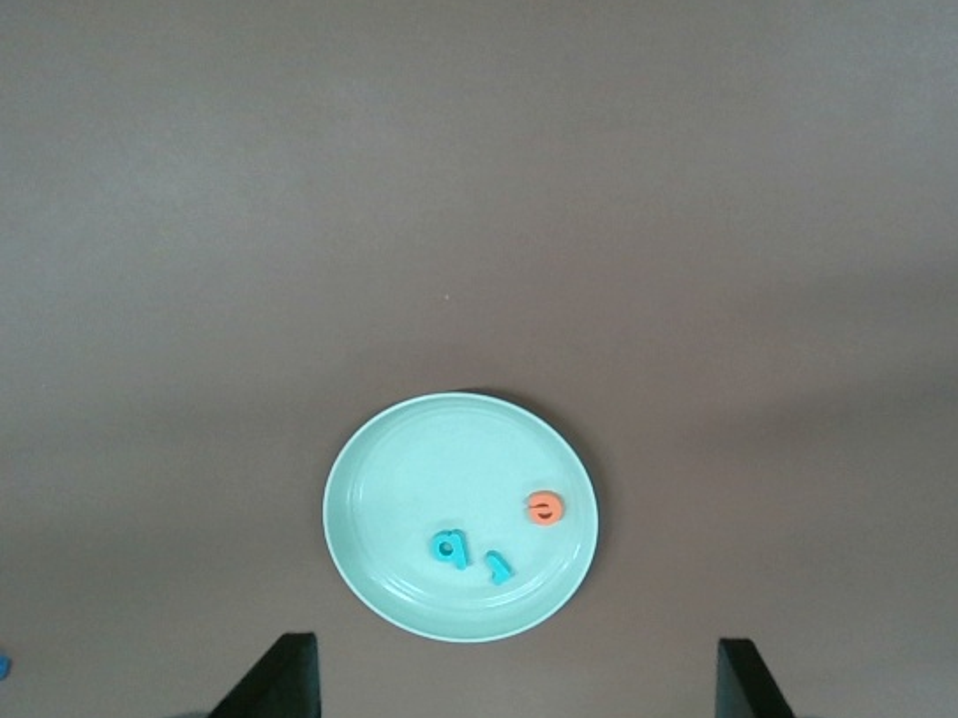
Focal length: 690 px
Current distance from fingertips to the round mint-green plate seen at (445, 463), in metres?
0.346 meters
